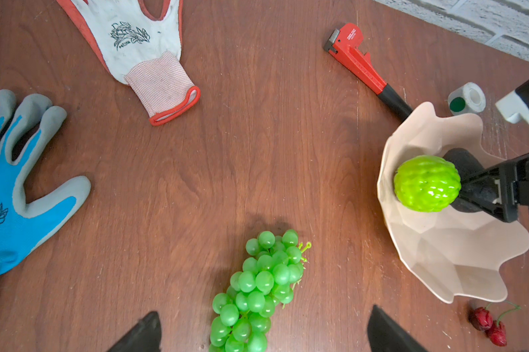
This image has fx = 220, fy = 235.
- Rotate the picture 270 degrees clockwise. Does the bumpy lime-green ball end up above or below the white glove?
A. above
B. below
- A
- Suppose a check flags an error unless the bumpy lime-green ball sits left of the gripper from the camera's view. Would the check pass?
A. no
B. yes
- A
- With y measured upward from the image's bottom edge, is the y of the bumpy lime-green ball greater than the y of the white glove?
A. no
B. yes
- A
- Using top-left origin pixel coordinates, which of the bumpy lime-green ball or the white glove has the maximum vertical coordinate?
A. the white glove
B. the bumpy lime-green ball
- B
